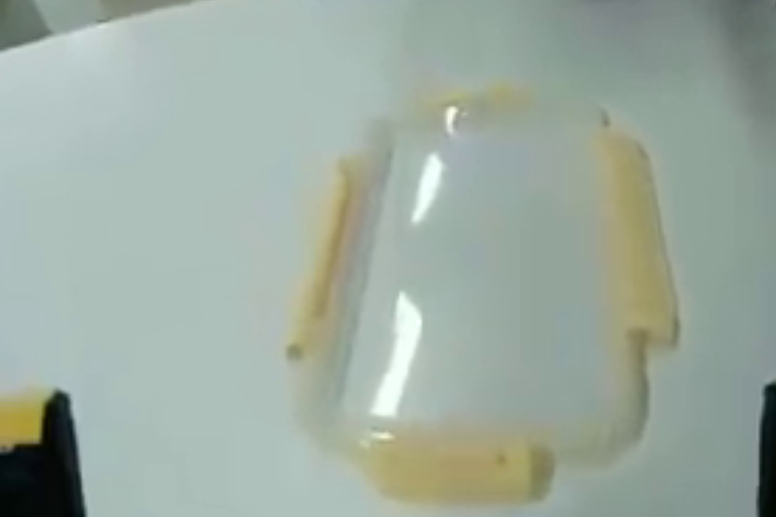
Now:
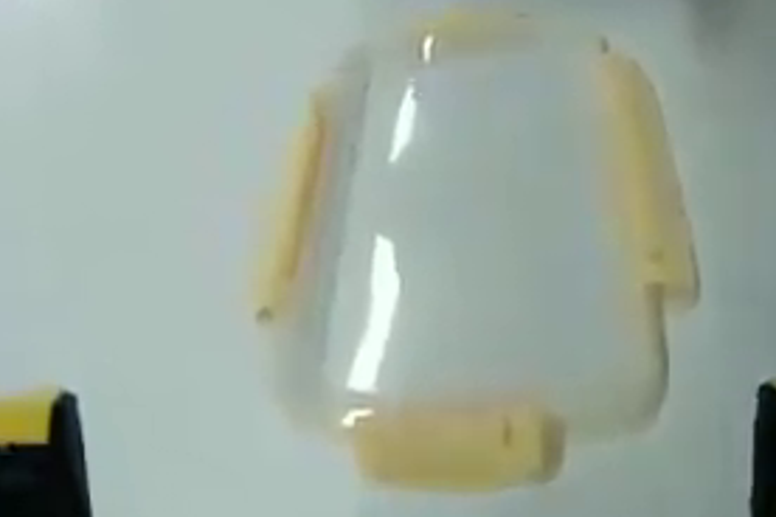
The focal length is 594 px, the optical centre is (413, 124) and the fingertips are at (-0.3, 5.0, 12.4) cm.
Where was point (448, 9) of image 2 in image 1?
[469, 84]
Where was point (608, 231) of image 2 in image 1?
[603, 284]
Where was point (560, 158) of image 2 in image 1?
[564, 221]
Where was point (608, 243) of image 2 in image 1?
[603, 294]
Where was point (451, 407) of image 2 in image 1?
[459, 434]
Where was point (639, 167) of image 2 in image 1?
[631, 229]
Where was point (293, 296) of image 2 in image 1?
[321, 335]
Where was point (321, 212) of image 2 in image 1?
[347, 263]
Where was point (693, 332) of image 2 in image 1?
[672, 373]
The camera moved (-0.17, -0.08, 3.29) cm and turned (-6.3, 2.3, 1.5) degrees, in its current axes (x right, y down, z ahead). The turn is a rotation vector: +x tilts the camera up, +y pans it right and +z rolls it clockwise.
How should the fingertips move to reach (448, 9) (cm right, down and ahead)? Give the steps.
Match in image 1: (469, 84)
Lens distortion: small
Without the rotation = (469, 84) rotated by (6.3, -2.3, -1.5) degrees = (444, 17)
Shift in y = 17 - 9 = 8 px, too small to triangulate
Depth ≈ 33.7 cm
Right of the camera = (x - centre x) * depth / focal length = (448 - 413) * 33.7 / 594 = 2.0 cm
Down from the camera = (y - centre y) * depth / focal length = (9 - 124) * 33.7 / 594 = -6.5 cm
From the fingertips = (right, down, depth) - fingertips = (2.0, -6.5, 33.7) - (-0.3, 5.0, 12.4) = (2.3, -11.5, 21.3) cm
Between the fingers? no
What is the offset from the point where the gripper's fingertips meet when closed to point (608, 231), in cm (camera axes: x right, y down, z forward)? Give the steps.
Match in image 1: (603, 284)
Lens distortion: too large to triangulate
Depth ≈ 21.3 cm
Right of the camera ≈ 7.4 cm
Down from the camera ≈ 4.0 cm
From the fingertips = (right, down, depth) - fingertips = (7.4, 4.0, 21.3) - (-0.3, 5.0, 12.4) = (7.7, -1.0, 8.9) cm
Between the fingers? no
